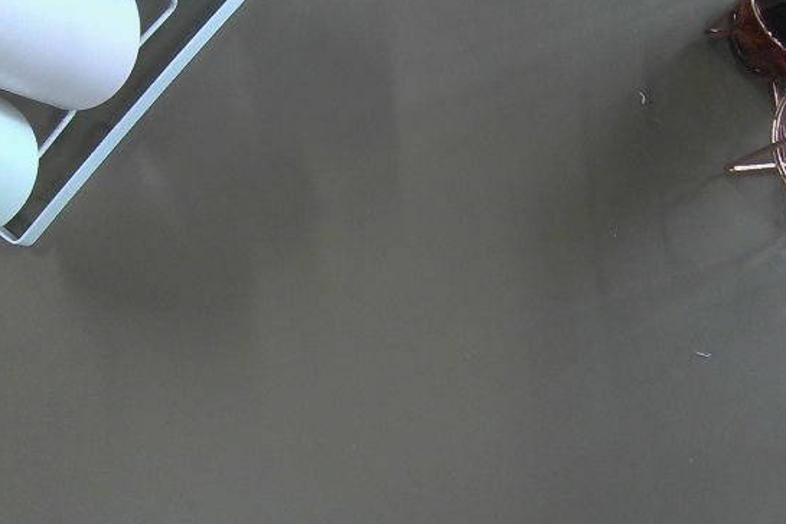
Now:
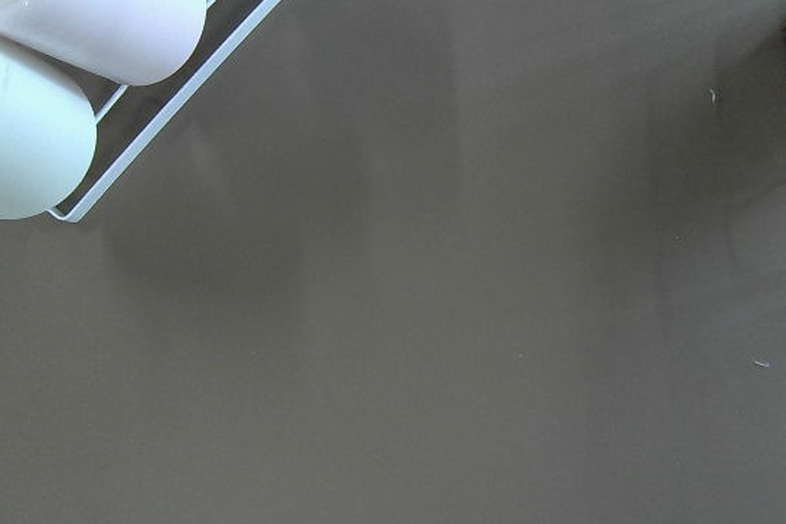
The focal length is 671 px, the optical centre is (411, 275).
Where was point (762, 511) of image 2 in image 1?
[711, 498]
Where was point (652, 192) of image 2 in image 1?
[589, 193]
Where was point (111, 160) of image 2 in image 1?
[62, 183]
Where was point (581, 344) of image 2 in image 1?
[527, 342]
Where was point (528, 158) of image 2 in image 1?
[468, 165]
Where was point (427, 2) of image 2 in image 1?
[364, 20]
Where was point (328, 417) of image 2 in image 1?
[282, 425]
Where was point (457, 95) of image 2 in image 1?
[397, 108]
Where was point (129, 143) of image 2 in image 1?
[79, 166]
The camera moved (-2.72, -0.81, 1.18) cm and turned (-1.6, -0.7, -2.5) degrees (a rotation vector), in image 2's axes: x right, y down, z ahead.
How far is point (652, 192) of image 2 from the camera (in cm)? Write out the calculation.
Same point in image 1: (589, 193)
Lens distortion: small
With the camera's turn undone = (589, 193) rotated by (1.6, 0.7, 2.5) degrees = (602, 182)
Disparity in x = 602 - 652 = -50 px
Pixels from centre = 602 - 411 = 191 px
Depth = (focal length · move right - pixels from centre · move ahead) / disparity = (671 · (-2.72) - 191 · 1.18) / (-50) = (-1825.12 - 225.38) / (-50) = -2050.5 / (-50) = 41.0 cm
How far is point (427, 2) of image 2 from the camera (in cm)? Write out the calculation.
Same point in image 1: (364, 20)
Lens distortion: small
With the camera's turn undone = (364, 20) rotated by (1.6, 0.7, 2.5) degrees = (383, -3)
Disparity in x = 383 - 427 = -44 px
Pixels from centre = 383 - 411 = -28 px
Depth = (focal length · move right - pixels from centre · move ahead) / disparity = (671 · (-2.72) - (-28) · 1.18) / (-44) = (-1825.12 - (-33.04)) / (-44) = -1792.08 / (-44) = 40.7 cm
